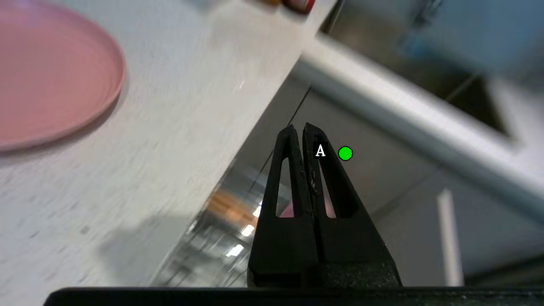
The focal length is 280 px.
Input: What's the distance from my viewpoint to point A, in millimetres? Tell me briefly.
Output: 600 millimeters.
